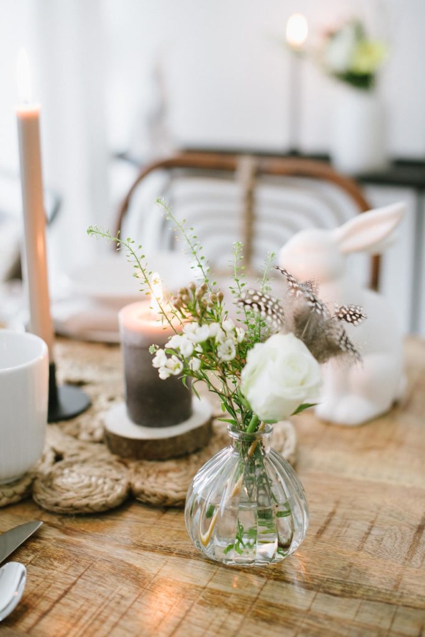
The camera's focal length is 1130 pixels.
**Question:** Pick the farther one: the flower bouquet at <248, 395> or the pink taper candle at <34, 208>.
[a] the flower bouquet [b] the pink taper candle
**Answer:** [b] the pink taper candle

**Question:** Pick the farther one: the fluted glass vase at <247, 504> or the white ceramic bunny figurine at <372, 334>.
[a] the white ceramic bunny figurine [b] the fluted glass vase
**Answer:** [a] the white ceramic bunny figurine

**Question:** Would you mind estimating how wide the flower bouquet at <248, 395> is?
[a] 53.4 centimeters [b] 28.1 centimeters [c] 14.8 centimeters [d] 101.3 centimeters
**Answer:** [c] 14.8 centimeters

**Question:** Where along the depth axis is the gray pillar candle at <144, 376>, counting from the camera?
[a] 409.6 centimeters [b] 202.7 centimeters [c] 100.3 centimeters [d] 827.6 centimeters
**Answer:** [c] 100.3 centimeters

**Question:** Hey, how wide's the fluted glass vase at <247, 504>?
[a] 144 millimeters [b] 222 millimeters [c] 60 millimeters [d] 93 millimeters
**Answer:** [d] 93 millimeters

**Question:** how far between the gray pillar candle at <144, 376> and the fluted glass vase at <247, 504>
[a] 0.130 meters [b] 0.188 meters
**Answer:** [b] 0.188 meters

